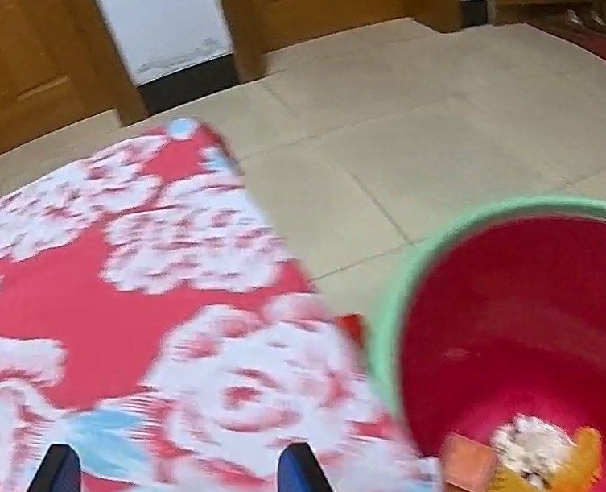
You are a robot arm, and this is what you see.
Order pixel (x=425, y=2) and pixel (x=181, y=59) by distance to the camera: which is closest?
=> pixel (x=181, y=59)
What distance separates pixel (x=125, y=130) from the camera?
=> 1.59 meters
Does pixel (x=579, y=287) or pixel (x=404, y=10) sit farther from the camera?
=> pixel (x=404, y=10)
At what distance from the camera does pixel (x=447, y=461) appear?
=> 0.38 meters
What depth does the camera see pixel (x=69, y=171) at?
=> 0.35 meters
